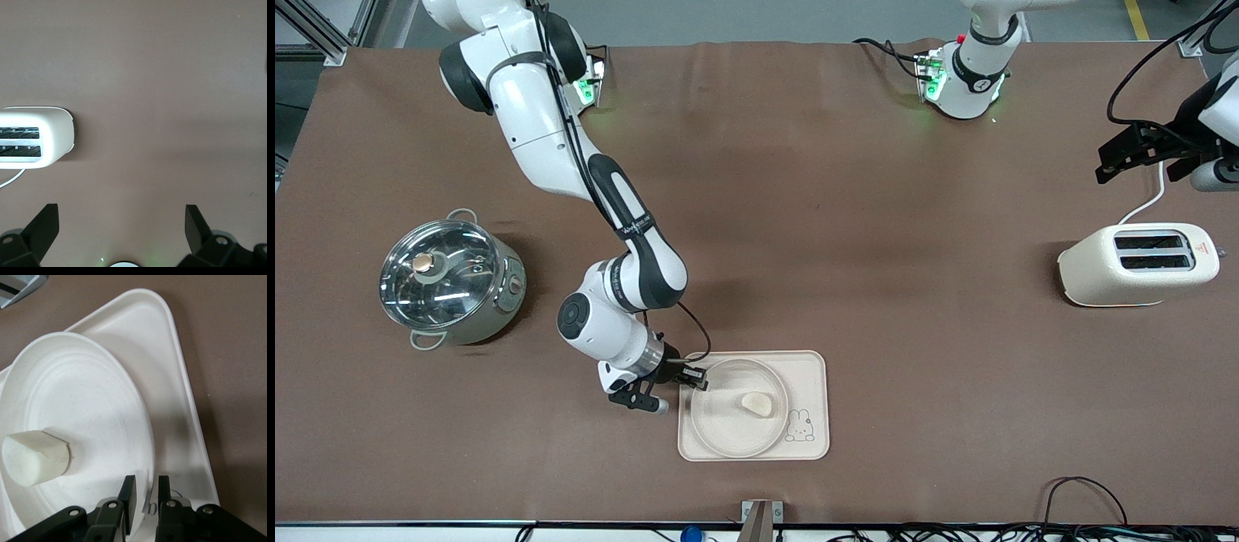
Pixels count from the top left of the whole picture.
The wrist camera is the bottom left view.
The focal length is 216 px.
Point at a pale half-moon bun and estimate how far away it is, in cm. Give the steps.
Location: (34, 457)
Edges: (3, 463), (69, 450)
Span in the image = sqrt((69 - 3)**2 + (463 - 450)**2) = 67 px
Actual span ~ 6.1 cm
Depth = focal length * actual span / span in the image = 216 * 6.1 / 67 = 19.7 cm
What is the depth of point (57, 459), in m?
0.20
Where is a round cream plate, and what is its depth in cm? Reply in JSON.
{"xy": [81, 392], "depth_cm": 20.4}
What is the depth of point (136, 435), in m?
0.18
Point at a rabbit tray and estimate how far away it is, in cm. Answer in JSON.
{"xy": [164, 347], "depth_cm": 16.4}
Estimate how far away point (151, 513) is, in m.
0.18
